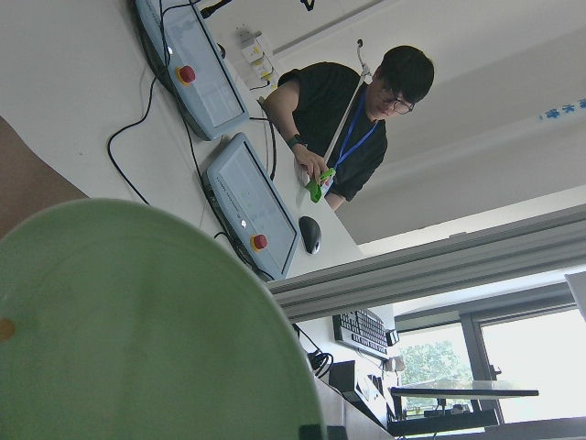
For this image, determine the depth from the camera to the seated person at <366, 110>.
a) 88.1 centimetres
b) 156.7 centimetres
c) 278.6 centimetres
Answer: b)
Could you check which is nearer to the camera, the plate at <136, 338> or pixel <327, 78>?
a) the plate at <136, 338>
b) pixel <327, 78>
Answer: a)
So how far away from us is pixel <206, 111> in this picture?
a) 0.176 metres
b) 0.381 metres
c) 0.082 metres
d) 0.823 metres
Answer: d)
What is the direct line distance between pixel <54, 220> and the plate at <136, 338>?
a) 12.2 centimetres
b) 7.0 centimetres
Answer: b)
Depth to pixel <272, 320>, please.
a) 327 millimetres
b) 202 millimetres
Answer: b)
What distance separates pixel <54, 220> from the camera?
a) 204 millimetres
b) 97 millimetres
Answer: a)
